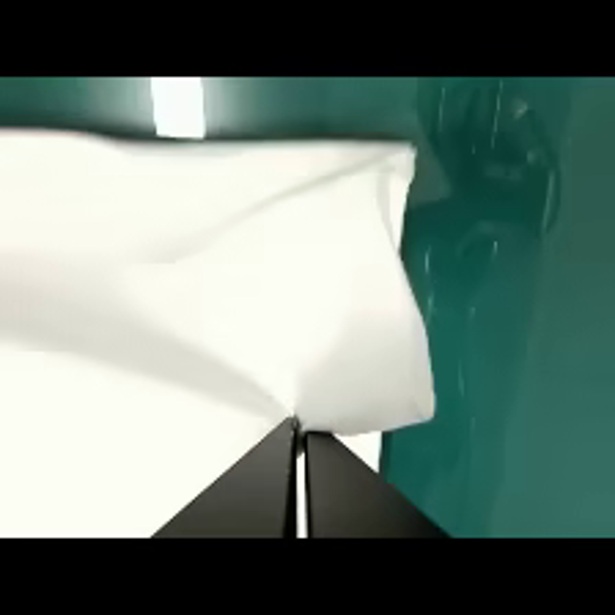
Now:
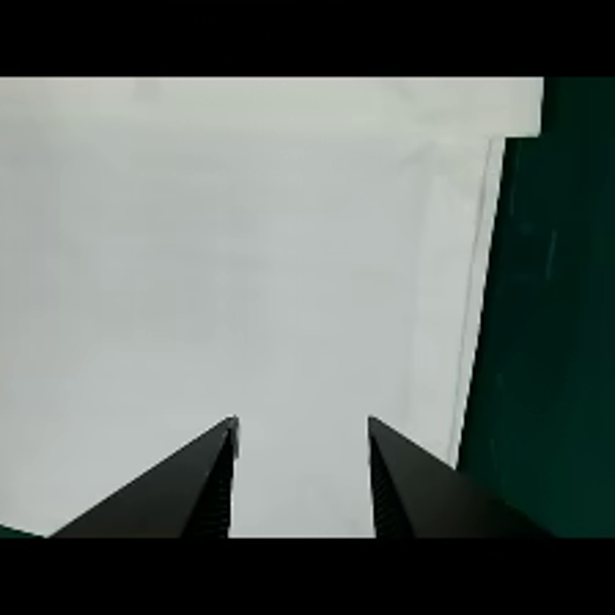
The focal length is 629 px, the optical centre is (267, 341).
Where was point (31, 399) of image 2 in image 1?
out of view
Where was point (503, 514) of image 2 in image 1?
on the gripper
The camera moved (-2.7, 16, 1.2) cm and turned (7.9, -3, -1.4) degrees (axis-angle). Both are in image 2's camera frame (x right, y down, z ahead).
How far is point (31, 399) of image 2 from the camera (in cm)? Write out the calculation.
Match in image 1: out of view, so can't triangulate
Depth ≈ 38.7 cm
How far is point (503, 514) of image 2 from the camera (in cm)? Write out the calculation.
Match in image 1: it moves with the camera, so can't triangulate
Depth ≈ 11.6 cm
